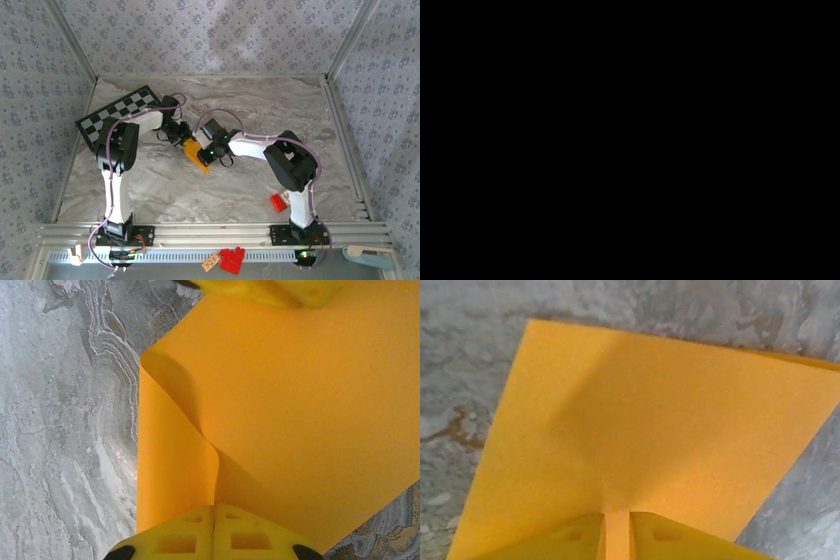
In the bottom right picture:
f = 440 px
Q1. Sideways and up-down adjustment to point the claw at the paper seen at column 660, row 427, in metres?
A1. Pointing the fingers straight at the paper seen at column 660, row 427 calls for a shift of 0.008 m right and 0.025 m up.

